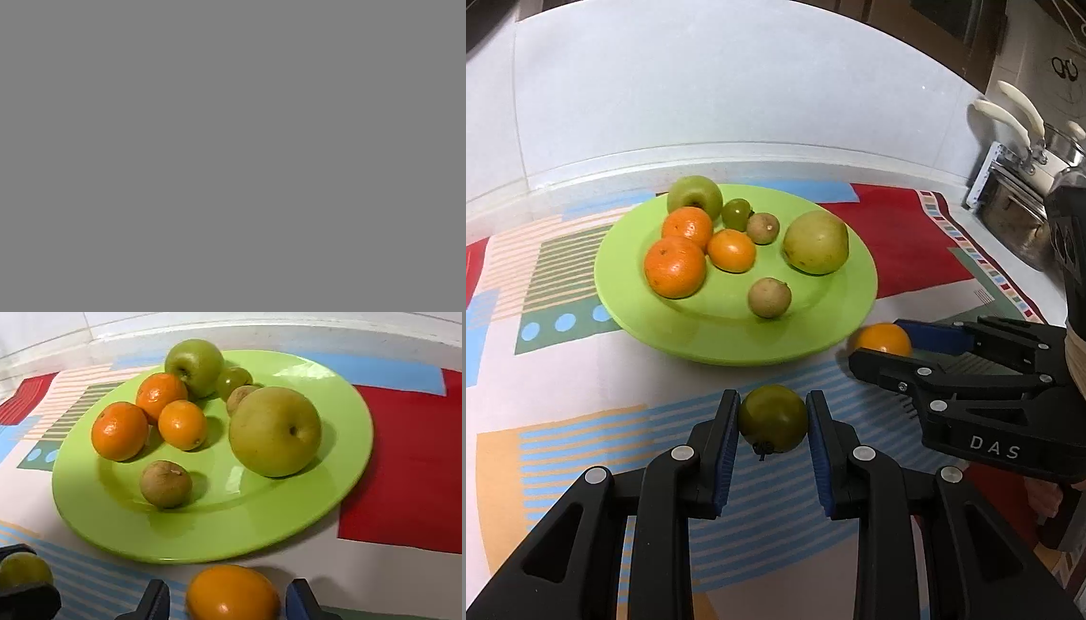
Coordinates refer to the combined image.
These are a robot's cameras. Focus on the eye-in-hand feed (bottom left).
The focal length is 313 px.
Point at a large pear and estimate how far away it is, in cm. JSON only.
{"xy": [276, 431], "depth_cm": 14.6}
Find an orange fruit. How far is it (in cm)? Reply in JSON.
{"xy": [232, 605], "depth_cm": 10.7}
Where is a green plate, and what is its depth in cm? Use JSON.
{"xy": [344, 458], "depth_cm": 15.9}
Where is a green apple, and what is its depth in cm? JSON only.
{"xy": [196, 366], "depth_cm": 21.8}
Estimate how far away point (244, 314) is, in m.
0.27
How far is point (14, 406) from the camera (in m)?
0.34
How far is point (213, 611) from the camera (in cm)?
10.7
